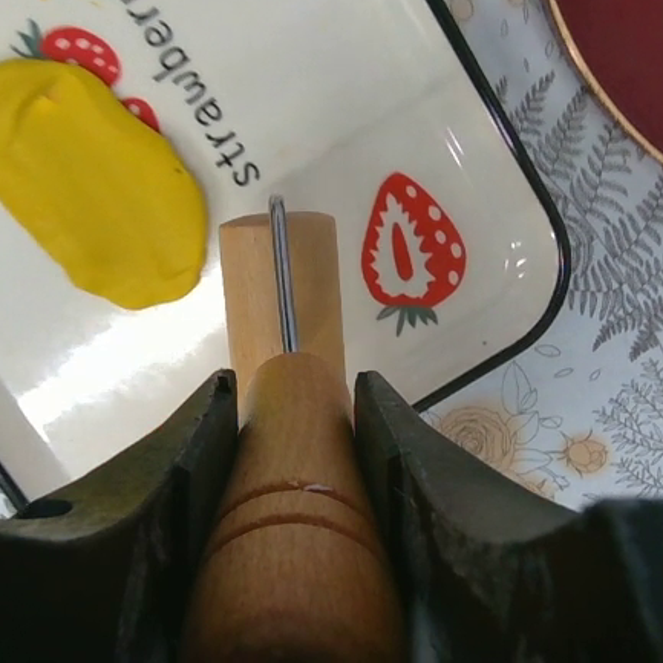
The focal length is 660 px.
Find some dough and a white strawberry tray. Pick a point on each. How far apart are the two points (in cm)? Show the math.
Dough: pixel (89, 179), depth ≈ 28.1 cm
White strawberry tray: pixel (273, 42), depth ≈ 27.8 cm
Gap across the image ≈ 9.7 cm
Depth gap = 28.1 - 27.8 = 0.3 cm
Straight-line distance = sqrt(gap across the image^2 + depth gap^2) = sqrt(9.7^2 + 0.3^2) = 9.7 cm
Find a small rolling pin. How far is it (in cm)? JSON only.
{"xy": [296, 593], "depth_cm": 8.8}
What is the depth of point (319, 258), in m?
0.218
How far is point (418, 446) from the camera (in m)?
0.097
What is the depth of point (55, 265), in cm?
28.8
